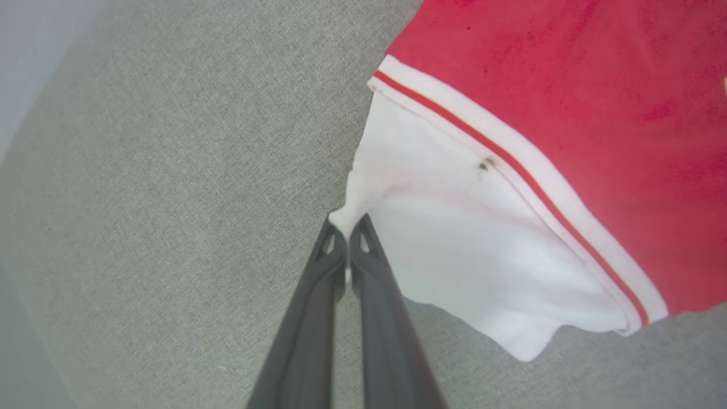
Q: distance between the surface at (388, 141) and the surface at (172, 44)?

16.2 cm

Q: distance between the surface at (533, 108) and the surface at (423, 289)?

10.1 cm

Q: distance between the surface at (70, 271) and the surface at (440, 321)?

27.5 cm

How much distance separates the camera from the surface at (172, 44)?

18.0 cm

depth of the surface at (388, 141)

14.0 cm

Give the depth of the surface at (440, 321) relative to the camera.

14.4 cm

